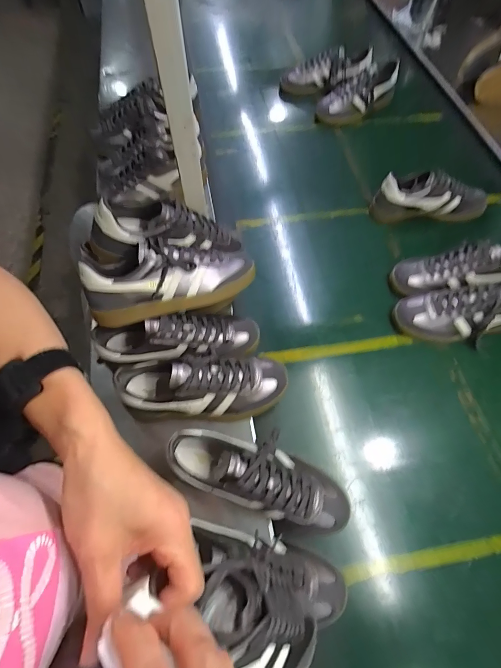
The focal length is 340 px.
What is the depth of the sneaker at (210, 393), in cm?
52.8
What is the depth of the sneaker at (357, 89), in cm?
98.3
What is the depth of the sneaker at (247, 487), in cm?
46.7
